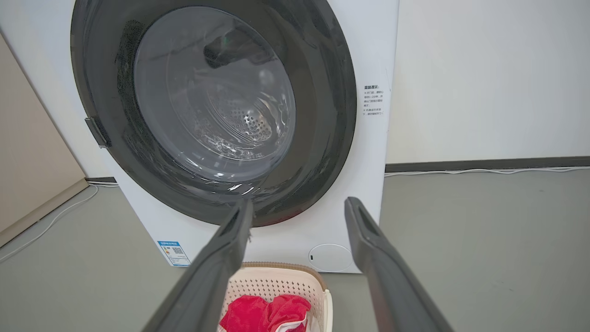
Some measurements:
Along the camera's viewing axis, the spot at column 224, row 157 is 53.3 cm out.
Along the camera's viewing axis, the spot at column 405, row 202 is 92.6 cm out.
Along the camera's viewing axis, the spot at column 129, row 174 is 52.1 cm out.
